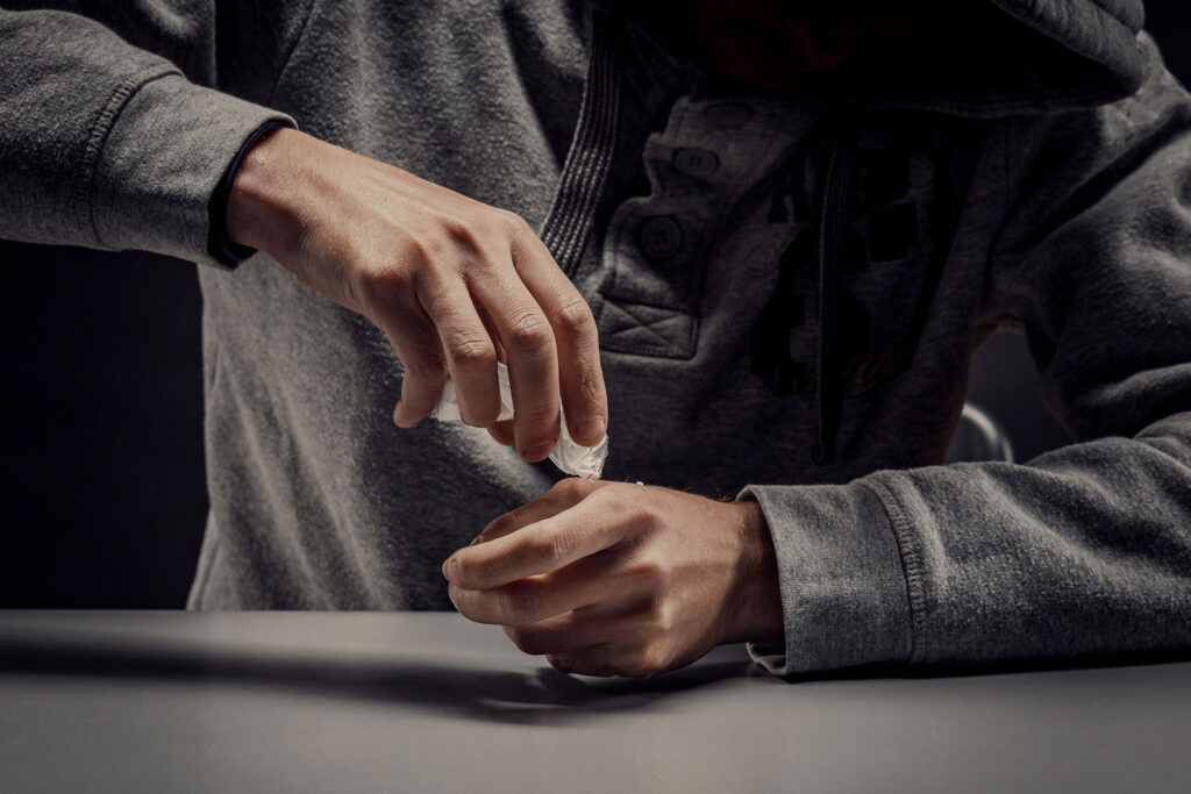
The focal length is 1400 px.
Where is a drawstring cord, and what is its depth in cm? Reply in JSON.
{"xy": [831, 295], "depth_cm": 91.7}
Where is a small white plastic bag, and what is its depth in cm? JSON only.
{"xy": [564, 446], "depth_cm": 71.3}
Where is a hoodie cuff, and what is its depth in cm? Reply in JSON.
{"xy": [171, 169], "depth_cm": 69.2}
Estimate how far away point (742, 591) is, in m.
0.711
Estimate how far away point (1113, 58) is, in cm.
84.1
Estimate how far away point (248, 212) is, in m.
0.697
